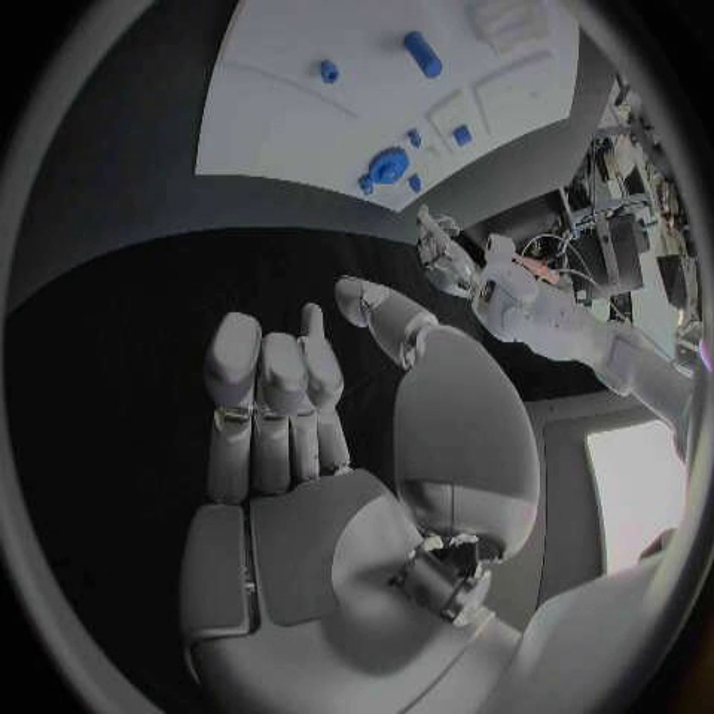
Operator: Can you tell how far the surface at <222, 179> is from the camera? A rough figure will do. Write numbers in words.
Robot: seventeen centimetres
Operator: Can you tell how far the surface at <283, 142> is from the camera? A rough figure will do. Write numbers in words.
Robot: sixteen centimetres
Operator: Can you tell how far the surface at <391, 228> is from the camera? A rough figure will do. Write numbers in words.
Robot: fifty-one centimetres
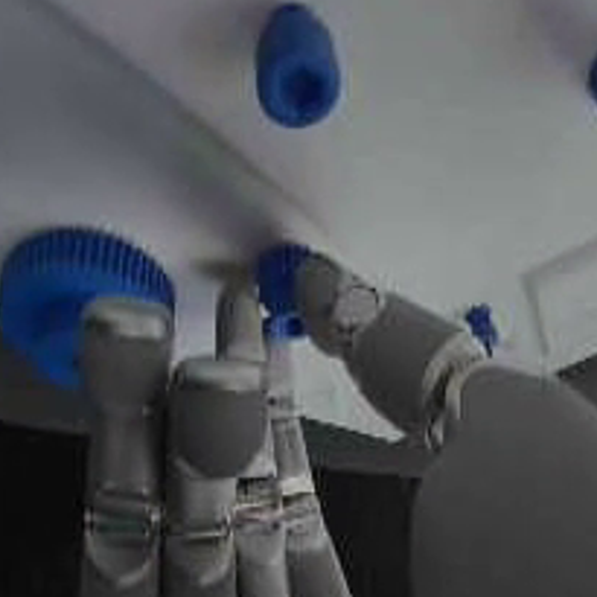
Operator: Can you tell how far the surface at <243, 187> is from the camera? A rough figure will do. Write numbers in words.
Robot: eleven centimetres
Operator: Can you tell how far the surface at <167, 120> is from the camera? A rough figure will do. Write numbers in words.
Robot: nine centimetres
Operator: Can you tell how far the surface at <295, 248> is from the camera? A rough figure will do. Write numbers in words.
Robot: twelve centimetres
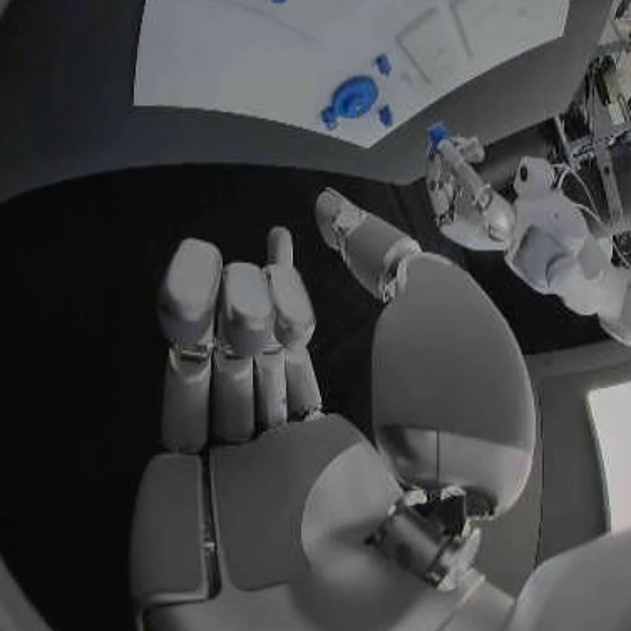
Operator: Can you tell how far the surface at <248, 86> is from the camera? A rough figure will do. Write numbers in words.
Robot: eighteen centimetres
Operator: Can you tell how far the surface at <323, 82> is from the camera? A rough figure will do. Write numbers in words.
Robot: twenty centimetres
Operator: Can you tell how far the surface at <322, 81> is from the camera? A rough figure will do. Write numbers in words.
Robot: twenty centimetres
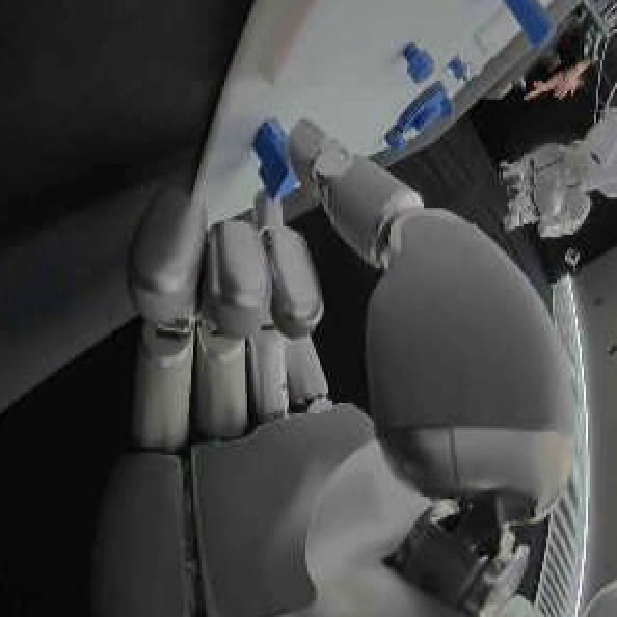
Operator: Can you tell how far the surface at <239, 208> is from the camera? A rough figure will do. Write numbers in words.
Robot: eighteen centimetres
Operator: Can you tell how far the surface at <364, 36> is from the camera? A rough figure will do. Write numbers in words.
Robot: eight centimetres
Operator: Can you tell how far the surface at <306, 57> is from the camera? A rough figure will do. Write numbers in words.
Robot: seven centimetres
